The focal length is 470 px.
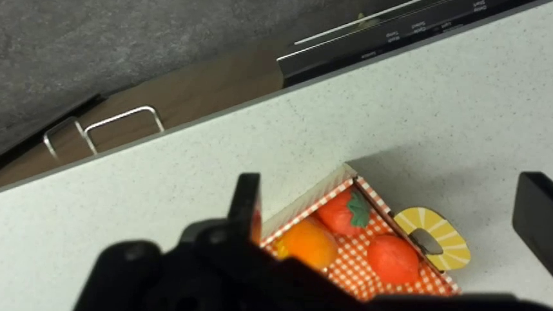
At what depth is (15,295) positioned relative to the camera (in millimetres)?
647

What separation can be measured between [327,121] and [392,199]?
121 millimetres

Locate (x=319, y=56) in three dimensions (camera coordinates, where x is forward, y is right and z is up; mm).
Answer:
(550, 51, 117)

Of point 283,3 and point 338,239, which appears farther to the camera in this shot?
point 283,3

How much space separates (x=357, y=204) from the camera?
0.484 metres

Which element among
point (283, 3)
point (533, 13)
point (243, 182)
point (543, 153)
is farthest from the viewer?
point (283, 3)

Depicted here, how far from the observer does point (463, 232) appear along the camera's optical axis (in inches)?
21.71

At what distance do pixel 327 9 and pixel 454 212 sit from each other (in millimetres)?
926

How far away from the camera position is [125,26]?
1.417m

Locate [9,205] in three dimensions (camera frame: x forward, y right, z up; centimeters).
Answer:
(59.3, -32.4, -6.0)

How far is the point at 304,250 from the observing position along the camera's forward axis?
49.0 cm

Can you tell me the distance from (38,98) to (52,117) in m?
0.531

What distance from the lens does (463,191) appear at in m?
0.530

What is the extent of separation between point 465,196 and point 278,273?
1.599 ft

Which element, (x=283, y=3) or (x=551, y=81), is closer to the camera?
(x=551, y=81)

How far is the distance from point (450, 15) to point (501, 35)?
0.075 metres

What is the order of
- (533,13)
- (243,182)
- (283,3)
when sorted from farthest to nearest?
(283,3)
(533,13)
(243,182)

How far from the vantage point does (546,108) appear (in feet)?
1.587

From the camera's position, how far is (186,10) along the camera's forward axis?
54.24 inches

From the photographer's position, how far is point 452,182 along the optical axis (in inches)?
20.75

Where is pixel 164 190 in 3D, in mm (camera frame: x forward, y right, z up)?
(566, -132, -41)

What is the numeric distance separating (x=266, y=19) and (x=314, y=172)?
926mm
